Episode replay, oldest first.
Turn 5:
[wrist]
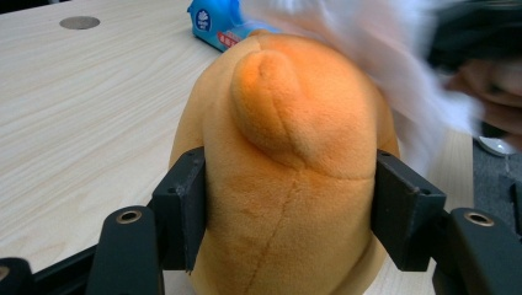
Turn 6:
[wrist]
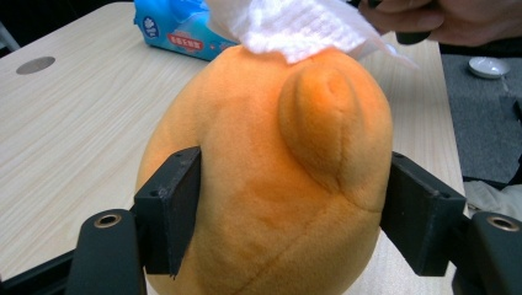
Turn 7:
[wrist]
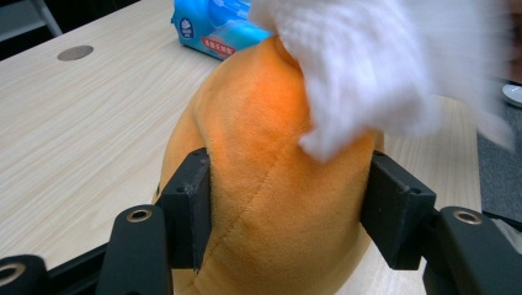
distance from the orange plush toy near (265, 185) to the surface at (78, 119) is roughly 28.2 centimetres
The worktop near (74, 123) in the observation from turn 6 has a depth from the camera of 27.0 centimetres.
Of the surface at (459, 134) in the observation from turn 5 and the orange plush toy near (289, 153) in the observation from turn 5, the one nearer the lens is the orange plush toy near (289, 153) in the observation from turn 5.
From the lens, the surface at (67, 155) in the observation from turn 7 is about 24.5 centimetres away.
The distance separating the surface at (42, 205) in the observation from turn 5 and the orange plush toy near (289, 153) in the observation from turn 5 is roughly 18.8 centimetres.
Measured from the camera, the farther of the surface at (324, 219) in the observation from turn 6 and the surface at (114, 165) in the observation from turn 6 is the surface at (114, 165) in the observation from turn 6.
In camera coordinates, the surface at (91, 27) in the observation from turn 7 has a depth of 46.0 centimetres.
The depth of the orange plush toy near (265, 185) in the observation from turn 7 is 8.1 centimetres.
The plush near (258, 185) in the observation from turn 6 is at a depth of 7.6 centimetres.
